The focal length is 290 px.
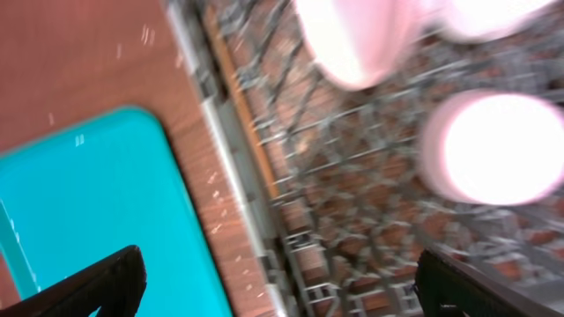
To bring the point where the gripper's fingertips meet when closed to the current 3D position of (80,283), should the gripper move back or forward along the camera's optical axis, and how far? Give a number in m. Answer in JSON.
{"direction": "back", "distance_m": 0.028}

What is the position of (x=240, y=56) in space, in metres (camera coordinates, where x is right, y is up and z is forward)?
(-0.048, 0.122, 0.345)

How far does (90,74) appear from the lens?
1.270ft

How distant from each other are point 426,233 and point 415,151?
0.326 ft

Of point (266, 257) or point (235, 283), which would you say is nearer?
point (266, 257)

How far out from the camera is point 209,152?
1.233 feet

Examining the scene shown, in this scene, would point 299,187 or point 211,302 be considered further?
point 211,302

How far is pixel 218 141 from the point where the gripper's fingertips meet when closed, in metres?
0.193

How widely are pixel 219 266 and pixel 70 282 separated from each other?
346 mm

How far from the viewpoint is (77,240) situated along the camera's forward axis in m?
0.414

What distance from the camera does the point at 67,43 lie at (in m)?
0.387

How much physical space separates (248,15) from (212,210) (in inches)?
9.87

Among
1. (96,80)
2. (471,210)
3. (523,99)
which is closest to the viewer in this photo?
(523,99)

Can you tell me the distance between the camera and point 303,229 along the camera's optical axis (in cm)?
35.8

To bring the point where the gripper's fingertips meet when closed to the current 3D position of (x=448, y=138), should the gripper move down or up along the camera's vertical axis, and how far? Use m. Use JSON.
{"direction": "up", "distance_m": 0.052}

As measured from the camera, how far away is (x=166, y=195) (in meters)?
0.390

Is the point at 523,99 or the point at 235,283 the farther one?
the point at 235,283

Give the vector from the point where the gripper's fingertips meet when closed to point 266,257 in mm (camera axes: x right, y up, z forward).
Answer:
(-13, -64, 188)

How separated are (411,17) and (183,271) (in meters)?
0.397

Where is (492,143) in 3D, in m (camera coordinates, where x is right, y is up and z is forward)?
(0.185, 0.012, 0.246)

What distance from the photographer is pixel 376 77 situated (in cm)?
24.3

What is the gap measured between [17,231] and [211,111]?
39.5 centimetres

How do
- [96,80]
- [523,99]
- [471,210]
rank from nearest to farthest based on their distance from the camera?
[523,99], [471,210], [96,80]

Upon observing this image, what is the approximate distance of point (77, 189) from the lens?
0.406 metres

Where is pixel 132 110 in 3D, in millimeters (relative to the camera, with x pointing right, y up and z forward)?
(-197, 63, 382)

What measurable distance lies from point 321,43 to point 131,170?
11.88 inches

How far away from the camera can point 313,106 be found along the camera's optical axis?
341 mm
